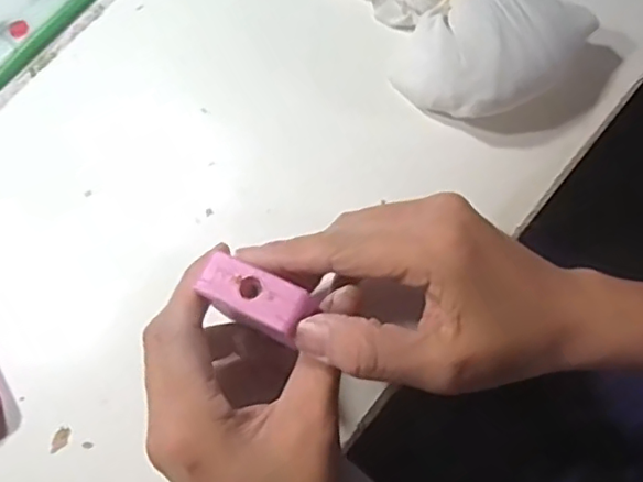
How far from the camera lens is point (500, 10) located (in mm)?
317

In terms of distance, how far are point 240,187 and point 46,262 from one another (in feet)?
0.34

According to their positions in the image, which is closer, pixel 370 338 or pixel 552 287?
pixel 370 338

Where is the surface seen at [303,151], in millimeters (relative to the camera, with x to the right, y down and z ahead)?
(-9, -48, 361)

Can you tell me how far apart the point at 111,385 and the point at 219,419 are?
0.10 metres

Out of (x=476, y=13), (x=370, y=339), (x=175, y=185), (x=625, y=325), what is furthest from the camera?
(x=175, y=185)

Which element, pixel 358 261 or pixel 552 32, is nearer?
pixel 358 261

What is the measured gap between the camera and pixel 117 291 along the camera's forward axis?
0.34 meters

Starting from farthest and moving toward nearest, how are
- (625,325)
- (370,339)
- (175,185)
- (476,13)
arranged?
(175,185) > (476,13) > (625,325) > (370,339)

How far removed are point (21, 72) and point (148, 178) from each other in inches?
3.75

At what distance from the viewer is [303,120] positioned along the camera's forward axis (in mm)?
367

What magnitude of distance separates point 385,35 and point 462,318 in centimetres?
18.7

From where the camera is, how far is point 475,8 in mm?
320

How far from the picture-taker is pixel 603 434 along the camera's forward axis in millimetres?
383

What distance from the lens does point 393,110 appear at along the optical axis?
14.10 inches

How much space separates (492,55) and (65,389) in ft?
0.85

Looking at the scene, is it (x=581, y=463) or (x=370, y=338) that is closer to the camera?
(x=370, y=338)

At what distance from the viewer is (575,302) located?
0.27 meters

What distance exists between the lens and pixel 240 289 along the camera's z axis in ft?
0.86

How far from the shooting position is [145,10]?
0.38m

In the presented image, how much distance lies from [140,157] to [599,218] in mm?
1189

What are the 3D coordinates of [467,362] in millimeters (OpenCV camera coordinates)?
(56, 46, 248)

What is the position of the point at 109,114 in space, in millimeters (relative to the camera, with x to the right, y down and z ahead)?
(-112, -67, 370)
